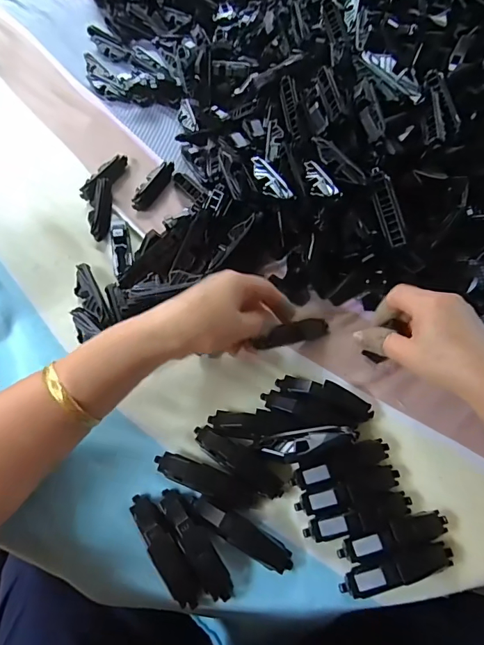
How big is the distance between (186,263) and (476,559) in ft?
1.101

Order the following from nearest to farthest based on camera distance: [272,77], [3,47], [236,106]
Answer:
[272,77]
[236,106]
[3,47]

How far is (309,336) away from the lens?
38.5 centimetres

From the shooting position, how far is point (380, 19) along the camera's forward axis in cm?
46.8

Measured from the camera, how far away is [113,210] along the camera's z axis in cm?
47.4

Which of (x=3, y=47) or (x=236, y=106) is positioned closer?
(x=236, y=106)

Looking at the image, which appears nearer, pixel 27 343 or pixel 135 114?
pixel 27 343

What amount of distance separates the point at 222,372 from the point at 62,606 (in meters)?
0.227

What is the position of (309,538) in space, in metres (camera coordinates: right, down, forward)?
(0.049, 0.157, 0.310)

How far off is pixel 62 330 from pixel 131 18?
578mm

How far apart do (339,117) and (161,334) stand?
285 mm

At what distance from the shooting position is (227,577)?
294 millimetres

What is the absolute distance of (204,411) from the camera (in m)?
0.354

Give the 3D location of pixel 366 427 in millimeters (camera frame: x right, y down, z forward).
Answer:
(102, 86, 351)

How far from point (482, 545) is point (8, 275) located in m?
0.472

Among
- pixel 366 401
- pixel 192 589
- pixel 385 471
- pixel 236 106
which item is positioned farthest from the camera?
pixel 236 106

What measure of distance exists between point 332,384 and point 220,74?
43.8 centimetres

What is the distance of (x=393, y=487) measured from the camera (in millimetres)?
327

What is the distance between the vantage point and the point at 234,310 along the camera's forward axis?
1.029 feet

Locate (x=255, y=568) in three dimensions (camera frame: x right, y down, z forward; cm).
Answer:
(1.0, 17.3, 30.0)

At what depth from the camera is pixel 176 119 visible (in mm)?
572

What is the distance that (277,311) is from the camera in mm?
365

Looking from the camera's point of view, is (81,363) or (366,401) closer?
(81,363)
